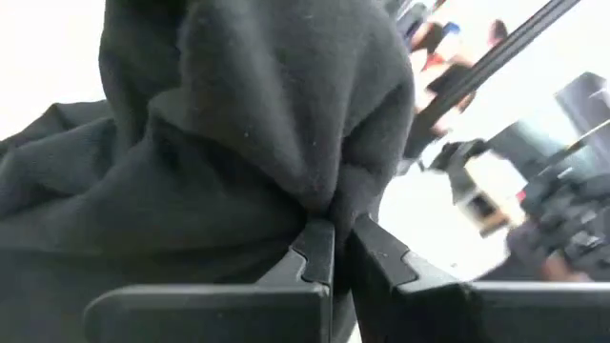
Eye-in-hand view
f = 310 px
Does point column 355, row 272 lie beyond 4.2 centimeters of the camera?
yes
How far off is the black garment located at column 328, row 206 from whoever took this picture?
roughly 9.9 centimeters
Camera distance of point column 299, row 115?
roughly 9.7 centimeters
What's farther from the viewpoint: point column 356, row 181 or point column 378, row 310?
point column 356, row 181
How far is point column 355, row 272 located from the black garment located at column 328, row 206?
roughly 2.3 centimeters
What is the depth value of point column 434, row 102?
roughly 67.6 centimeters
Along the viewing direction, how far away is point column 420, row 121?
roughly 70.5 centimeters
